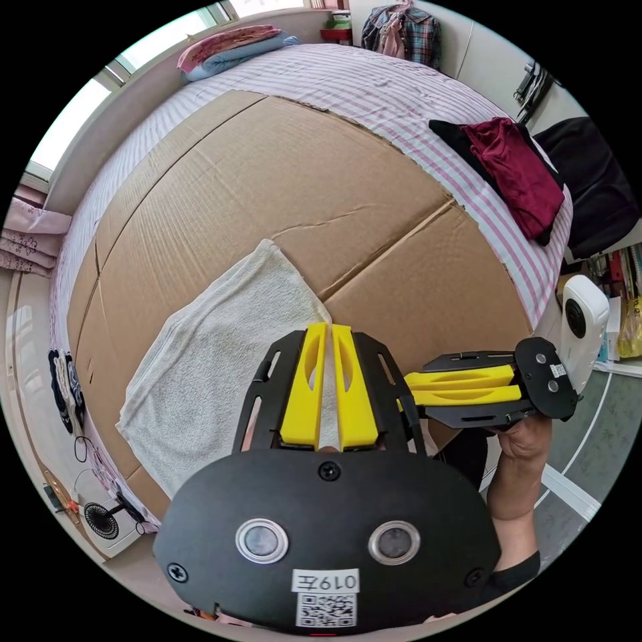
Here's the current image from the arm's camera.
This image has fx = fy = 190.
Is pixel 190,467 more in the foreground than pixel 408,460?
no
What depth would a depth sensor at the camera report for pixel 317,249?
approx. 26.4 centimetres
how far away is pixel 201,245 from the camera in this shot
approx. 27.2 centimetres
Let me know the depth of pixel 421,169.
approx. 24.4 centimetres
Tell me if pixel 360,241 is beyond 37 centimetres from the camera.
no
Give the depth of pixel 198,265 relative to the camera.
approx. 27.4 centimetres
